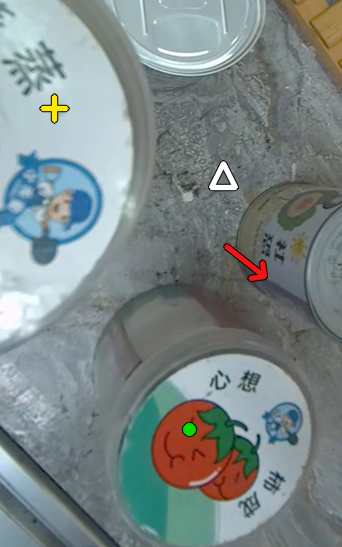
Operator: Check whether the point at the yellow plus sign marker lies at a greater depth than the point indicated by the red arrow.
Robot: no
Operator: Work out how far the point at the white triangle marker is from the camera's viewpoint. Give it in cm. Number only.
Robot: 26.9
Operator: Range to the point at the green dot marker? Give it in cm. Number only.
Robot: 20.4
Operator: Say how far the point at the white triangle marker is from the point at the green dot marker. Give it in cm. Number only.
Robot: 13.4
